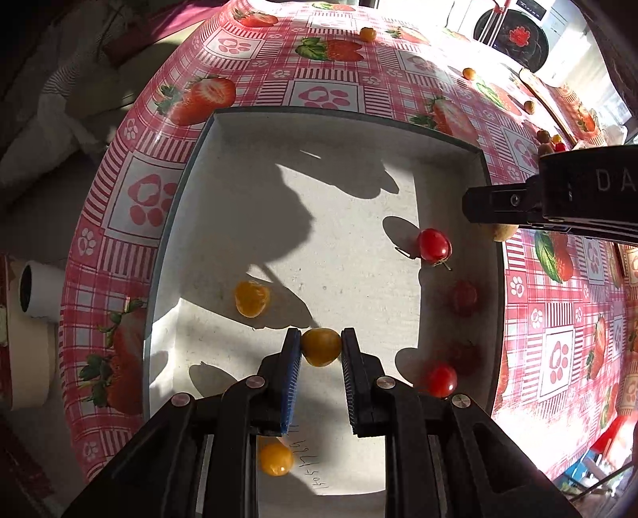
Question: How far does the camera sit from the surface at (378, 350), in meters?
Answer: About 0.147 m.

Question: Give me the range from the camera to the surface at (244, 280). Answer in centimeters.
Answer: It's roughly 15.2 cm from the lens.

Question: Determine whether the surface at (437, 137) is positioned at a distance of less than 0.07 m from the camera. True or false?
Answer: False.

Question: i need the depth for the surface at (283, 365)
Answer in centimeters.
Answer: It's roughly 8.5 cm from the lens.

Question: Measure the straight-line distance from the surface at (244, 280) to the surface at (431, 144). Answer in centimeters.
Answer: About 17.0 cm, straight-line.

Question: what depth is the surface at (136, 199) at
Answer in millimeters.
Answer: Close to 147 mm.

